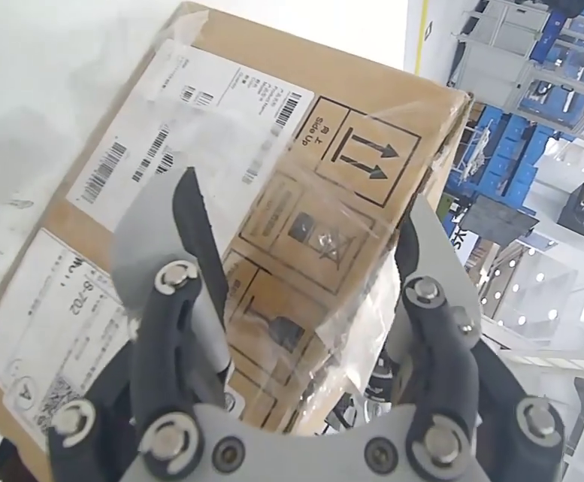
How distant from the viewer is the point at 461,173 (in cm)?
470.5

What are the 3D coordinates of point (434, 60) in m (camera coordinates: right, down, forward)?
(1.411, -1.775, 3.301)

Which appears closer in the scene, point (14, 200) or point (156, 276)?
point (156, 276)

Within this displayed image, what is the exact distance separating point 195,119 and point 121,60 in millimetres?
54

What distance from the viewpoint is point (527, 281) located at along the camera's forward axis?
5.945m

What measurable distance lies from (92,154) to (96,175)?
0.013 m

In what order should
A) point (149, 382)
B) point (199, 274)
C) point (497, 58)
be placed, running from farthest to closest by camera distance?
1. point (497, 58)
2. point (199, 274)
3. point (149, 382)

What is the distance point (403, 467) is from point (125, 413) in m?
0.056

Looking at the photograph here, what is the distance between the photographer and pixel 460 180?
4734 mm

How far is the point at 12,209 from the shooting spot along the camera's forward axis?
16.7cm

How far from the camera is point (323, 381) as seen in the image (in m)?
0.139

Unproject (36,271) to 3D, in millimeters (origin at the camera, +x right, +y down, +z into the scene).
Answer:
(-126, 15, 180)

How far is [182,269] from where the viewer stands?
3.65 inches

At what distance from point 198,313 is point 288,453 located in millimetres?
40

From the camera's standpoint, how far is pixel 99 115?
181mm

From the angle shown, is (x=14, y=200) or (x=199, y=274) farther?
(x=14, y=200)

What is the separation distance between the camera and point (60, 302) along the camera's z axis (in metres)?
0.173

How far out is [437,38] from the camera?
9.849 feet

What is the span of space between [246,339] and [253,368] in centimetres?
1.1

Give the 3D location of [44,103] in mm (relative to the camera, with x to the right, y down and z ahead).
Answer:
(-110, -61, 155)

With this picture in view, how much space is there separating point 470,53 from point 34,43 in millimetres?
4641

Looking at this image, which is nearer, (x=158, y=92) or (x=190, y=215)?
(x=190, y=215)

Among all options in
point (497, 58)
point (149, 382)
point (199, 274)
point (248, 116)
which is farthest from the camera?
point (497, 58)
